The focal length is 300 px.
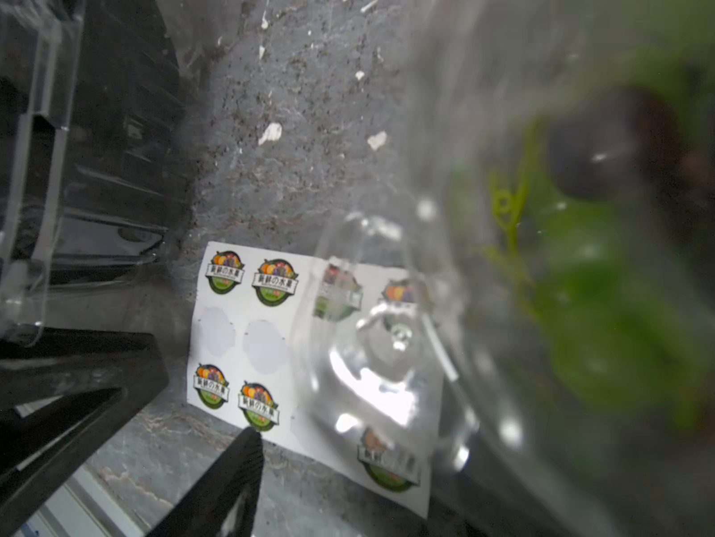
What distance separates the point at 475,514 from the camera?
0.285 ft

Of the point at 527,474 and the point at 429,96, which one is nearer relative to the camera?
the point at 527,474

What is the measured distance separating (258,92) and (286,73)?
0.63 inches

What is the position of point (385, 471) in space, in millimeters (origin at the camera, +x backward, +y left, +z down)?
(-102, -10, 65)

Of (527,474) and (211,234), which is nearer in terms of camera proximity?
(527,474)

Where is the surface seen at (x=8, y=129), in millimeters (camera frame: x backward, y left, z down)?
(-89, 101, -38)

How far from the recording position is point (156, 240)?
14.9 centimetres

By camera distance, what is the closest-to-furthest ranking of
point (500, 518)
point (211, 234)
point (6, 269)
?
point (500, 518), point (6, 269), point (211, 234)

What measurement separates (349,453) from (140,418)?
12.2cm

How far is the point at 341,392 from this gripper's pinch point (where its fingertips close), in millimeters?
18

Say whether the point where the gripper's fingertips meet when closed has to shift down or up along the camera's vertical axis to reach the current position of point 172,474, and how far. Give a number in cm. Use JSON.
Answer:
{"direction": "down", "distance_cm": 4.2}

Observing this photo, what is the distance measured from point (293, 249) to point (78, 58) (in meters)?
0.088

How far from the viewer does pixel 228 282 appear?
13.8 cm

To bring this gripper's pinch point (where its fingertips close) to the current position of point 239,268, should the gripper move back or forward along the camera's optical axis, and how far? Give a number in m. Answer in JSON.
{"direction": "forward", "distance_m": 0.041}

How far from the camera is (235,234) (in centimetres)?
14.0

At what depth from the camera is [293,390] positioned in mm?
121

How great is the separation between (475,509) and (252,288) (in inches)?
4.23

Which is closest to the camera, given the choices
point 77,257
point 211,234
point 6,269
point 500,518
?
point 500,518

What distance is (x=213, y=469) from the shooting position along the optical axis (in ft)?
0.229

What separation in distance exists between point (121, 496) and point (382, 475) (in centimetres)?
15.3

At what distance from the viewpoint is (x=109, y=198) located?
0.116 m

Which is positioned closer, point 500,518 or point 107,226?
point 500,518

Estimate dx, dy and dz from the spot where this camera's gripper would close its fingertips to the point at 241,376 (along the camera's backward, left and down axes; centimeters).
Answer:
(-3.7, 5.3, -0.7)

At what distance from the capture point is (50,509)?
18.7 centimetres

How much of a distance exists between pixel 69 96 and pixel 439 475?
16.0cm

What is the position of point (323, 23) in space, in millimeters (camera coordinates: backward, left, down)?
(-127, 14, -97)

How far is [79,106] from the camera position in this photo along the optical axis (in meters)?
0.098
